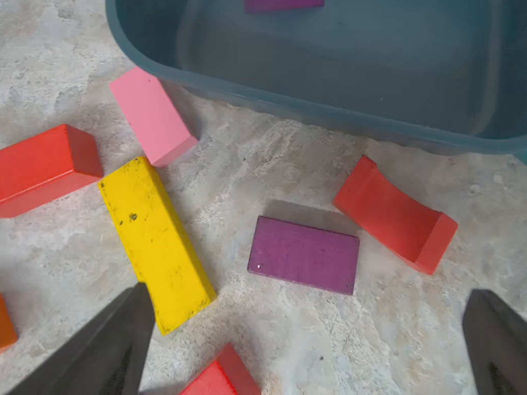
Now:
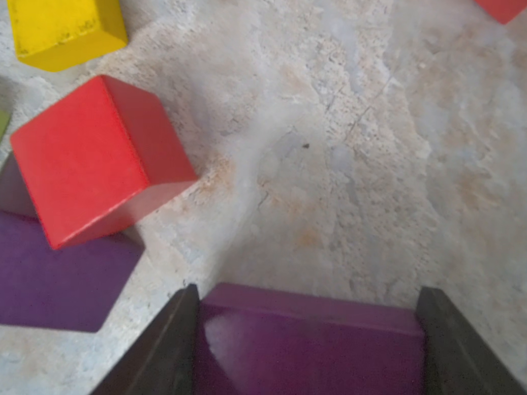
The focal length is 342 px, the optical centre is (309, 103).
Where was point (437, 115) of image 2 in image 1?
[389, 327]
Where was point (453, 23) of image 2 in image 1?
[389, 270]
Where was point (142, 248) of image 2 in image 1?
out of view
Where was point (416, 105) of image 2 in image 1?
[378, 323]
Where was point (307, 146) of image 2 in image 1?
[322, 358]
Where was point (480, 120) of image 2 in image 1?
[412, 326]
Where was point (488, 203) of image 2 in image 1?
[422, 376]
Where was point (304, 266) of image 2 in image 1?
out of view
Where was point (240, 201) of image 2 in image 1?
out of view
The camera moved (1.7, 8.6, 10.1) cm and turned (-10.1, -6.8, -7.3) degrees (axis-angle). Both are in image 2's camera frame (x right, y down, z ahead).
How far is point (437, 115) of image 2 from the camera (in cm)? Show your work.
Same point in image 1: (389, 327)
Lens distortion: small, but non-square pixels can throw off triangulation
Estimated depth ≈ 10.5 cm
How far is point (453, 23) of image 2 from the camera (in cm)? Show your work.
Same point in image 1: (389, 270)
Lens distortion: small, but non-square pixels can throw off triangulation
Estimated depth ≈ 10.8 cm
